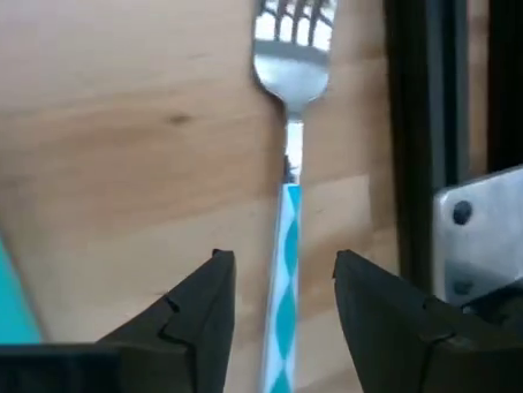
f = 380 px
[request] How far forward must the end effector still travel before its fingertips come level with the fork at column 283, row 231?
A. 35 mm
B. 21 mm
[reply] A
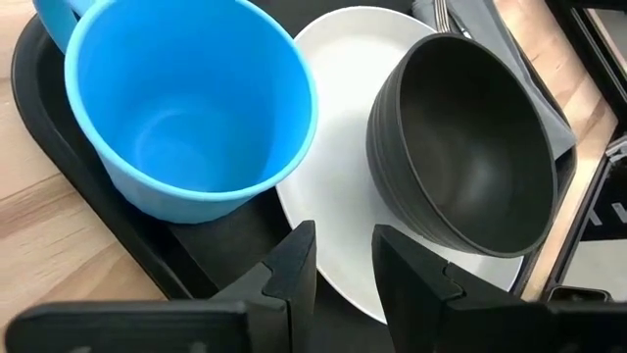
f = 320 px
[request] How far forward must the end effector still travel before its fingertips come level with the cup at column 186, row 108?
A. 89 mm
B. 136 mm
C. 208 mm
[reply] A
